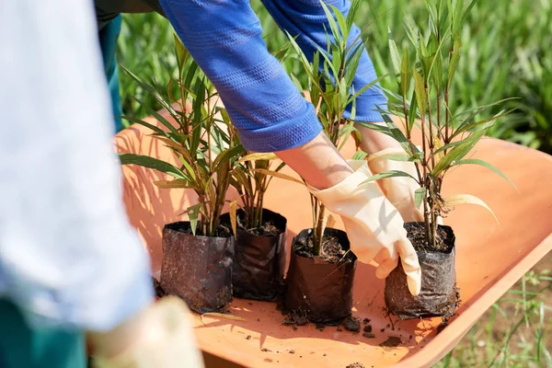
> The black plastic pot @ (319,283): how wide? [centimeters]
9.3
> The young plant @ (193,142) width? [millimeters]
162
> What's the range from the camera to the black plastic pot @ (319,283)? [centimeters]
164.3
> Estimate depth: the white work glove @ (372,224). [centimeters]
155.7
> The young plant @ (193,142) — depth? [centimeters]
163.6
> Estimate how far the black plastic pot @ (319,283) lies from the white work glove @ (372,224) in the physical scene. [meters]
0.137
